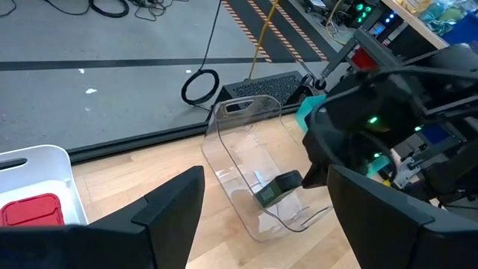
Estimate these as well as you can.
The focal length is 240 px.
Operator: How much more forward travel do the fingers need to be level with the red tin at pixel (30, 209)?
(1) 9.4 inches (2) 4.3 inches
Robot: 2
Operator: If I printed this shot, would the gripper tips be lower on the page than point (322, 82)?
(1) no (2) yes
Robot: 2
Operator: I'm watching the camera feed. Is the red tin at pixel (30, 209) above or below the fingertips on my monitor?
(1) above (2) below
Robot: 2
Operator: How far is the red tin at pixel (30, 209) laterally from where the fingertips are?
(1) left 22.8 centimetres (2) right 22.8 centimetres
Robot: 1
